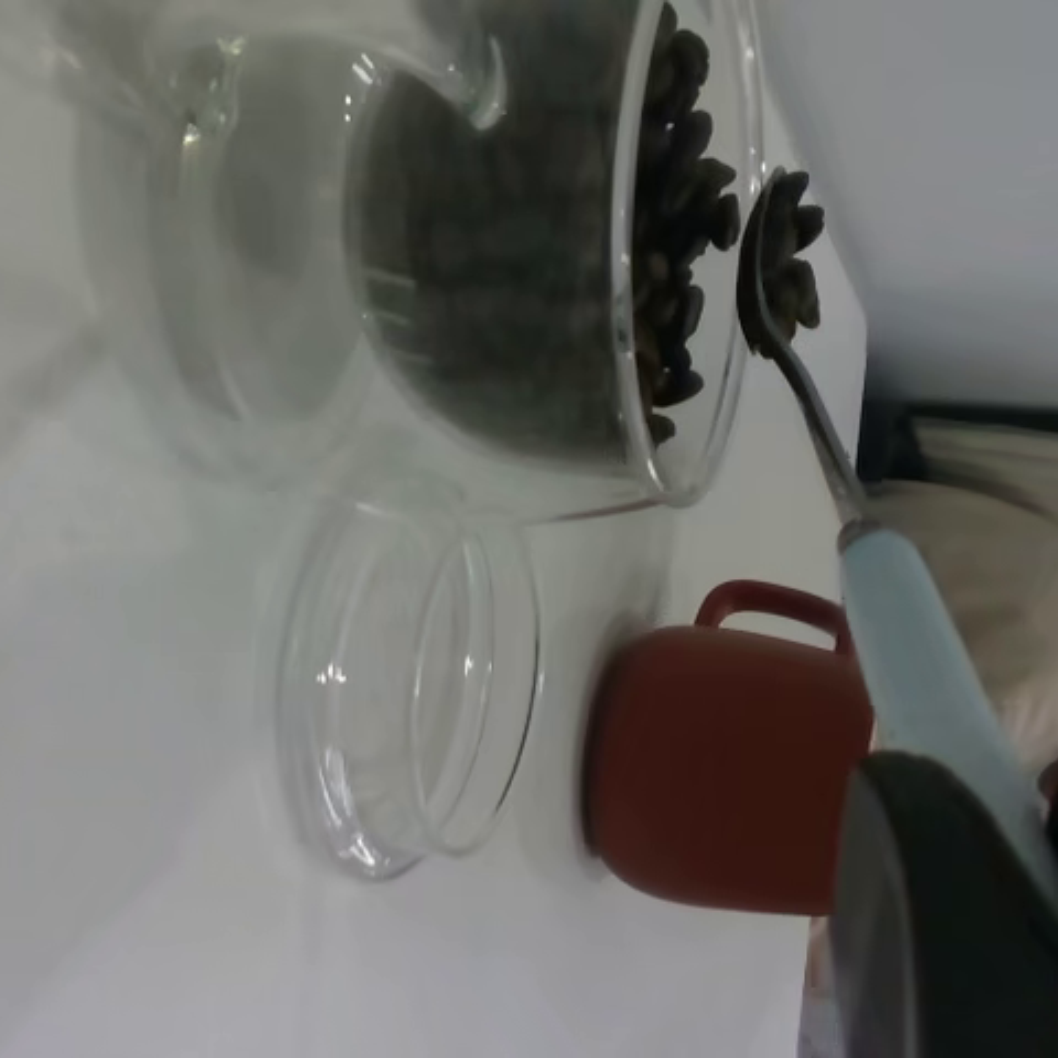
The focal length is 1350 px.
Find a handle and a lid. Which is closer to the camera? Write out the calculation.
Handle: at (739, 596), depth ≈ 50.2 cm
Lid: at (406, 677), depth ≈ 30.6 cm
Depths: 30.6 < 50.2
Answer: lid
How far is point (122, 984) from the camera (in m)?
0.22
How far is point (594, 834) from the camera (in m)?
0.43
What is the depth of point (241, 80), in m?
0.21
